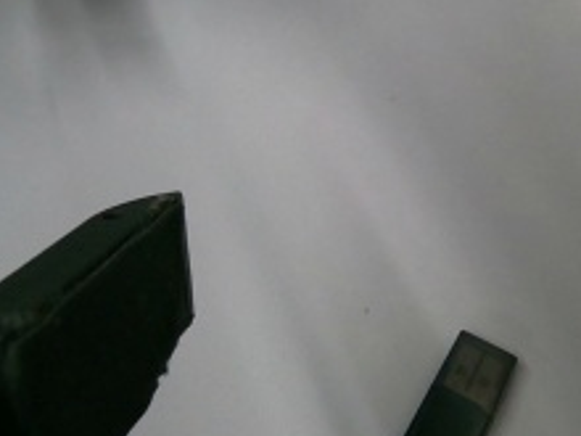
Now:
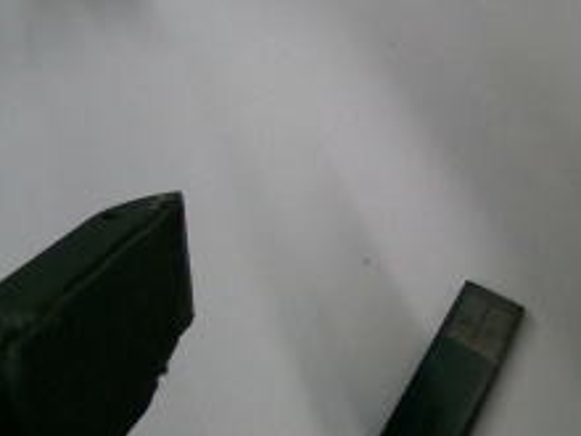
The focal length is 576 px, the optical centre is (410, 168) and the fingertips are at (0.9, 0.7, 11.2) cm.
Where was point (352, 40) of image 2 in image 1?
[354, 94]
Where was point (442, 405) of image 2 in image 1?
out of view
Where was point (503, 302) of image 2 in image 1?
[496, 351]
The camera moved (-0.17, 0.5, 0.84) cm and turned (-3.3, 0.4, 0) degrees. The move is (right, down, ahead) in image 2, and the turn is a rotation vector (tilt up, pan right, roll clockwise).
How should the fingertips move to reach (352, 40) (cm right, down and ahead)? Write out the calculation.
Same point in image 1: (354, 94)
Lens distortion: small
Without the rotation = (354, 94) rotated by (3.3, -0.4, 0) degrees = (349, 60)
Shift in y = 60 − 40 = 20 px
Pixels from centre = 60 − 168 = -108 px
Depth = (focal length × move down − pixels from centre × move ahead) / shift = (576 × 0.5 − (-108) × 0.84) / 20 = (288 − (-90.72)) / 20 = 378.72 / 20 = 18.9 cm
Right of the camera = (x − centre x) × depth / focal length = (352 − 410) × 18.9 / 576 = -1.9 cm
Down from the camera = (y − centre y) × depth / focal length = (40 − 168) × 18.9 / 576 = -4.2 cm
Offset = (right, down, depth) − fingertips = (-1.9, -4.2, 18.9) − (0.9, 0.7, 11.2) = (-2.8, -4.9, 7.7) cm
Between the fingers? no
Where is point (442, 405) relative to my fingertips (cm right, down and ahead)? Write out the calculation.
Same point in image 1: out of view, so can't triangulate
Depth by eye ≈ 12.5 cm
Right of the camera = (x − centre x) × depth / focal length = (442 − 410) × 12.5 / 576 = 0.7 cm
Down from the camera = (y − centre y) × depth / focal length = (405 − 168) × 12.5 / 576 = 5.1 cm
Offset = (right, down, depth) − fingertips = (0.7, 5.1, 12.5) − (0.9, 0.7, 11.2) = (-0.2, 4.4, 1.3) cm
Between the fingers? no
